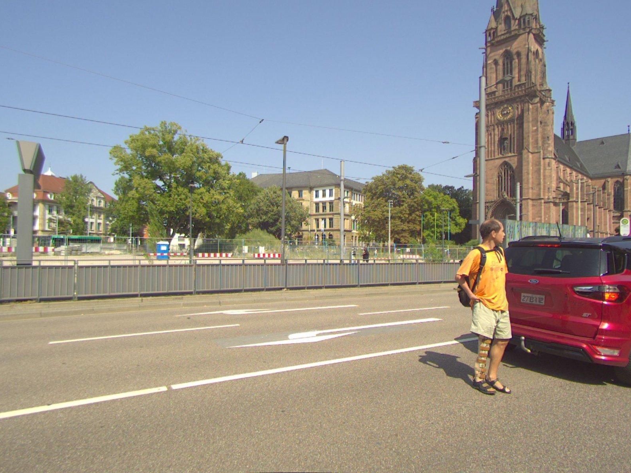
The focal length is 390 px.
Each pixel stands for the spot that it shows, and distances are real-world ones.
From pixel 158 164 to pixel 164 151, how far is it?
6293 millimetres

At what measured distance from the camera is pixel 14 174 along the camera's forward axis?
844 cm

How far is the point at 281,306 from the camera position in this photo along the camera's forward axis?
9.55 metres

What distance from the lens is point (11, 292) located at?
8.30 metres

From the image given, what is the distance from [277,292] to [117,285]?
4.39m

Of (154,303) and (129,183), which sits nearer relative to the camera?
(154,303)

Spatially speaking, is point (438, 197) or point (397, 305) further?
point (438, 197)

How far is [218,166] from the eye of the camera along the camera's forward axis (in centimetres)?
6430

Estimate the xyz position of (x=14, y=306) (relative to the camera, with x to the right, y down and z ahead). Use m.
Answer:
(-6.60, 1.47, 8.22)

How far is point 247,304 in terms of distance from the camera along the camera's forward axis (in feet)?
31.9

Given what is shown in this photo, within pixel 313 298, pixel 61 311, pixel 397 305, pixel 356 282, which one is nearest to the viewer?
pixel 61 311

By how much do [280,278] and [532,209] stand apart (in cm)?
8091

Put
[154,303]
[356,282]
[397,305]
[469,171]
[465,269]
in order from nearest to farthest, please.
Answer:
[465,269] → [154,303] → [397,305] → [356,282] → [469,171]

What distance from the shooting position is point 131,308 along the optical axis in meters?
9.03

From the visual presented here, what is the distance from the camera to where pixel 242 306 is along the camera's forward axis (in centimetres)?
954

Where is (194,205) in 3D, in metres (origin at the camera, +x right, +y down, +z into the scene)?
(-18.80, -4.67, 59.40)

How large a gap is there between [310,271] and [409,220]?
69339mm

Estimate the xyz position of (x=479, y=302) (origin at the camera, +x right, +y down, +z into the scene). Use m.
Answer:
(1.67, 0.65, 4.04)

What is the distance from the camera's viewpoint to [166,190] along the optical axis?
59.8 meters

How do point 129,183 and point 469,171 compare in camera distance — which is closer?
point 469,171

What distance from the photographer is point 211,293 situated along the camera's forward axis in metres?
10.6

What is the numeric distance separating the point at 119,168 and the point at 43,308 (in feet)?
190

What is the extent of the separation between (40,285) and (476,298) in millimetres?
9170
